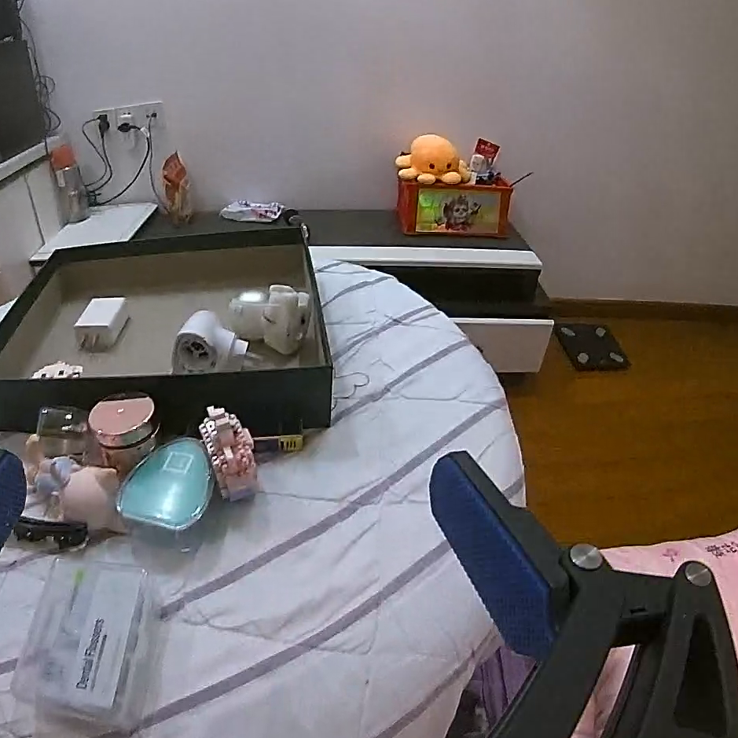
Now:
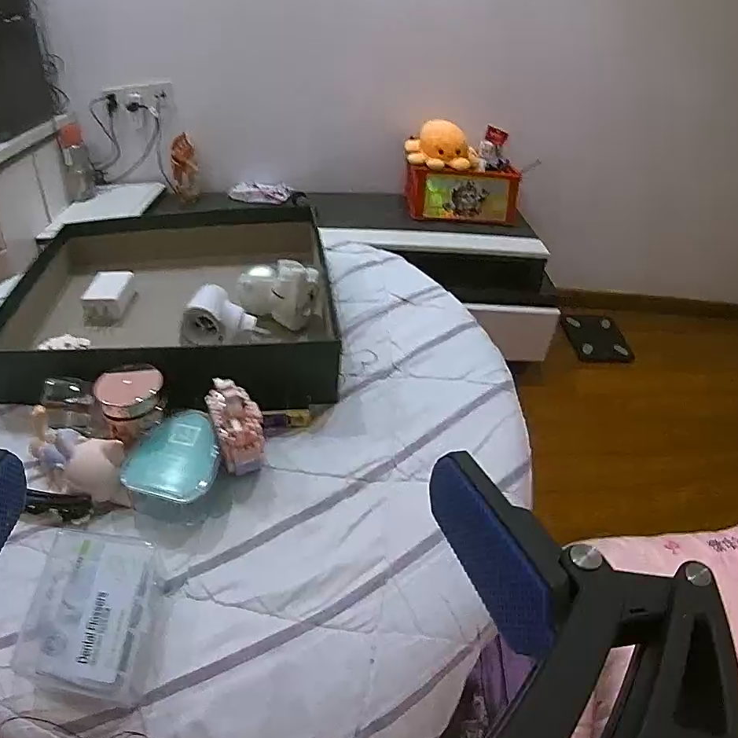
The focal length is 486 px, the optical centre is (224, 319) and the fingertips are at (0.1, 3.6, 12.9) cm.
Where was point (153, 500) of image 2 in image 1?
[148, 527]
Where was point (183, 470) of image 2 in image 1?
[177, 497]
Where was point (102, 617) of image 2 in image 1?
[99, 643]
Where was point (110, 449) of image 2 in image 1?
[104, 477]
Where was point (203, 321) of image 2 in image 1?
[196, 346]
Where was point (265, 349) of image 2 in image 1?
[256, 375]
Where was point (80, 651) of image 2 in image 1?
[79, 677]
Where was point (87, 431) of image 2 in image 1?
[82, 458]
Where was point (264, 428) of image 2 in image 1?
[257, 454]
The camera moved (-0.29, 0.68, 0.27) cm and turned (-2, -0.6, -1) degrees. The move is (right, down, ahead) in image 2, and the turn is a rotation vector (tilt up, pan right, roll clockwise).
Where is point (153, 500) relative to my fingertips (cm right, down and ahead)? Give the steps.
In image 1: (148, 527)
Lens distortion: too large to triangulate
Depth by eye ≈ 25.5 cm
Right of the camera ≈ -3.9 cm
Down from the camera ≈ 10.1 cm
From the fingertips = (right, down, depth) − fingertips = (-3.9, 10.1, 25.5) − (0.1, 3.6, 12.9) = (-4.0, 6.5, 12.6) cm
Would closing now pinch that exact spot? no
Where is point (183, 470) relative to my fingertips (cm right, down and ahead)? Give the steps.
In image 1: (177, 497)
Lens distortion: small
Corrected for the turn = (177, 497) rotated by (2, 0.6, 1) degrees = (180, 477)
Disparity in y = 477 − 470 = 7 px, too small to triangulate
Depth by eye ≈ 26.6 cm
Right of the camera ≈ -2.3 cm
Down from the camera ≈ 8.6 cm
From the fingertips = (right, down, depth) − fingertips = (-2.3, 8.6, 26.6) − (0.1, 3.6, 12.9) = (-2.4, 5.0, 13.7) cm
Would closing now pinch that exact spot? no
